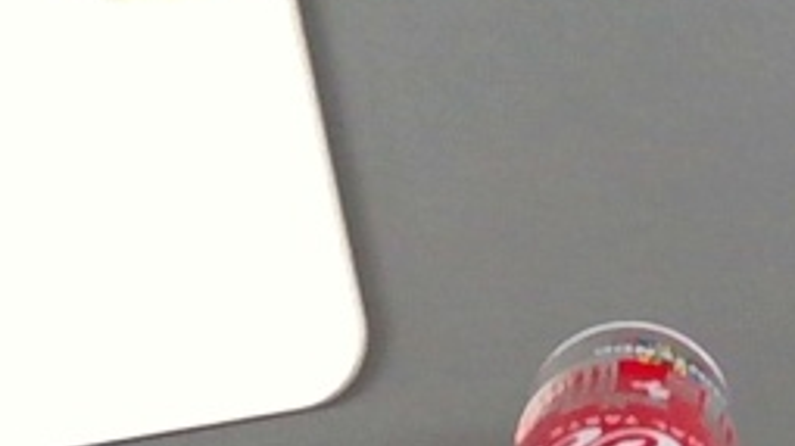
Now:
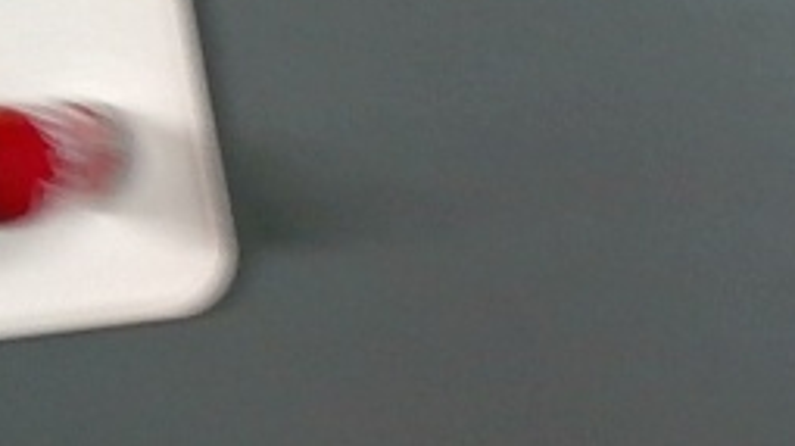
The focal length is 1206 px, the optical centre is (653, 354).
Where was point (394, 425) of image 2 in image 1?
out of view
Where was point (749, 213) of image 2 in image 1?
out of view
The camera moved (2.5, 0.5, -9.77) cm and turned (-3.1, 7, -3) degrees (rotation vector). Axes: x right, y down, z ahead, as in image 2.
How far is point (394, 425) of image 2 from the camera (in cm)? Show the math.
Match in image 1: out of view, so can't triangulate
Estimated depth ≈ 63.5 cm
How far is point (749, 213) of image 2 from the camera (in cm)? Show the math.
Match in image 1: out of view, so can't triangulate
Estimated depth ≈ 63.3 cm
